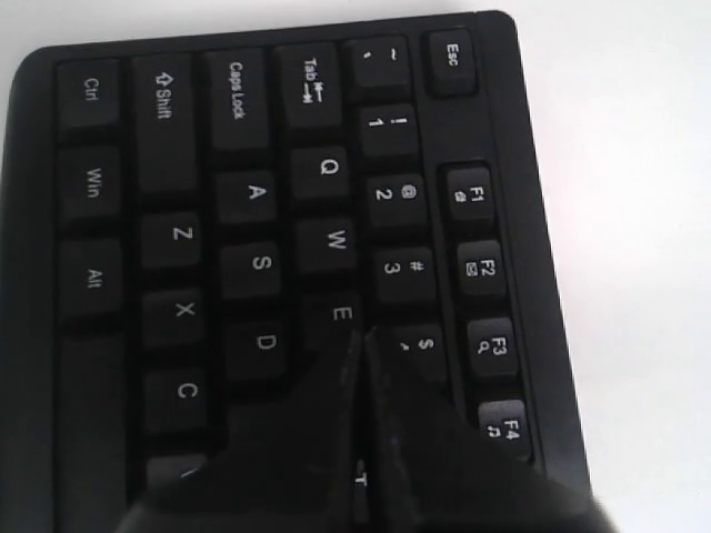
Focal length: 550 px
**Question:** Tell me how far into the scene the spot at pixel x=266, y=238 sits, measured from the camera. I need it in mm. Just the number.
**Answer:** 138

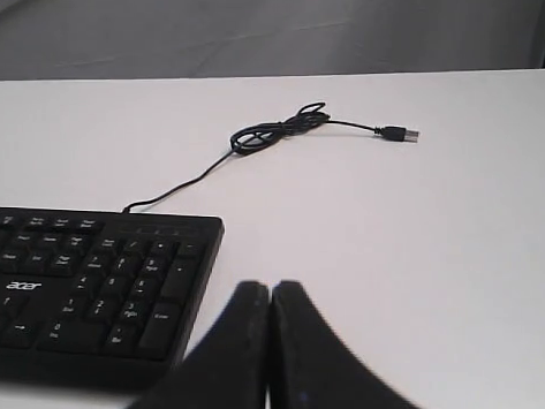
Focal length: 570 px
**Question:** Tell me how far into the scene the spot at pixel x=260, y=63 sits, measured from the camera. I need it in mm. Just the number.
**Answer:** 1015

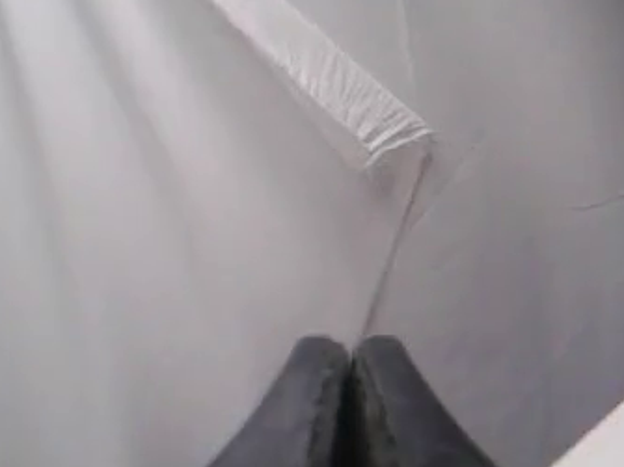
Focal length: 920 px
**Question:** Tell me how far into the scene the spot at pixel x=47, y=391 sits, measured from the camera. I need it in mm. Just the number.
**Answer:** 1082

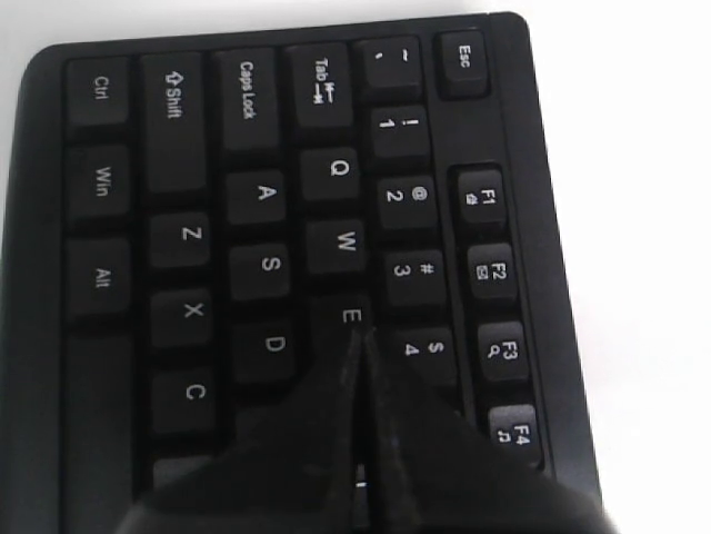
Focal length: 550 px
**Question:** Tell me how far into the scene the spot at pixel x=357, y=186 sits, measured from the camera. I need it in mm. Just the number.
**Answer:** 138

